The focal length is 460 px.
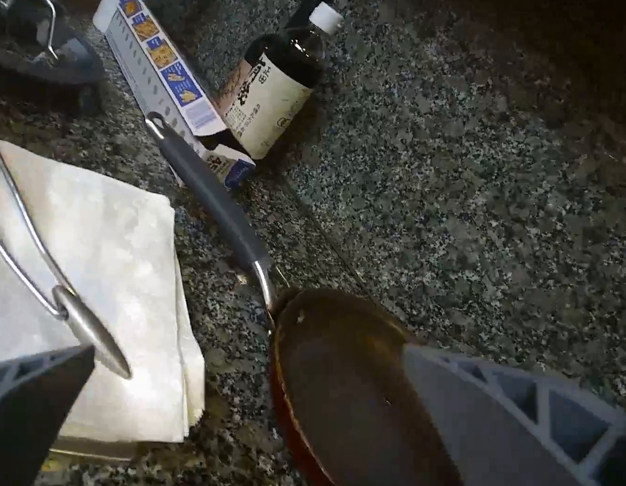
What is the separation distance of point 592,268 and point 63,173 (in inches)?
16.47

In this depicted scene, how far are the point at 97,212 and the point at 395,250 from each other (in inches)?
12.89

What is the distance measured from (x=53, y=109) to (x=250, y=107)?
197 mm

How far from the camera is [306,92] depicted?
471 millimetres

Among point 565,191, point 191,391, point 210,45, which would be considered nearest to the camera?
point 191,391

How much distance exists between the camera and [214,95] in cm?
66.8

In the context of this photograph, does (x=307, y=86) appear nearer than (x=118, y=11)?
Yes

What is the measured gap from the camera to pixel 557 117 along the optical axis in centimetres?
40.6

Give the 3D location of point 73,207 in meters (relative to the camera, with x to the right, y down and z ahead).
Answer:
(-0.138, -0.020, 0.245)

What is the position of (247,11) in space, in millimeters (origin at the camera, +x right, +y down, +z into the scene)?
(-92, -342, 641)

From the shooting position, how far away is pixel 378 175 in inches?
20.16

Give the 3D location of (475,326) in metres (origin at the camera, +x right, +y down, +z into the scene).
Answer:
(0.157, 0.080, 0.447)

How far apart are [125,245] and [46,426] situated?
18.4 centimetres

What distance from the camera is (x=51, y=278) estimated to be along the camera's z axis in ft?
0.681

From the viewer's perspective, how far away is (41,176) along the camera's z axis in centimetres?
24.5

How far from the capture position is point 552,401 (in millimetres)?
79

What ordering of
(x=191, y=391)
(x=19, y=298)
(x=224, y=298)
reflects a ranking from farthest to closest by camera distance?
(x=224, y=298), (x=191, y=391), (x=19, y=298)

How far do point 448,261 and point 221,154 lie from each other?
247mm

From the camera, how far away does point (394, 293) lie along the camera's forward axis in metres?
0.499

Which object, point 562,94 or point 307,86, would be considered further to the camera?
point 307,86

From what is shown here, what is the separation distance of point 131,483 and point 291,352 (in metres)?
0.144

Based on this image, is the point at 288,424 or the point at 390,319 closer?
the point at 288,424

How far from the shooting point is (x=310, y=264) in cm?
48.4
